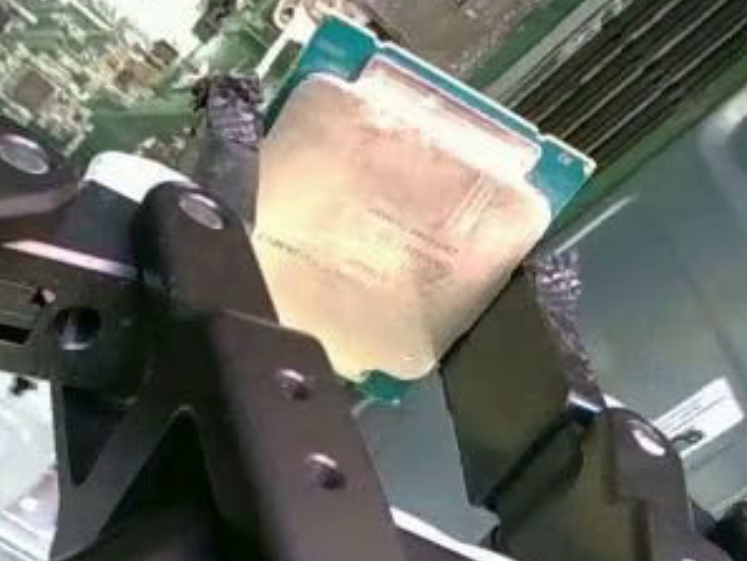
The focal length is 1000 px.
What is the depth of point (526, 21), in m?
0.30
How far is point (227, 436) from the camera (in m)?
0.08
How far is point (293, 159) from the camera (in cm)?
13.8
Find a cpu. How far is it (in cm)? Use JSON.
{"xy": [376, 184], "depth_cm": 14.0}
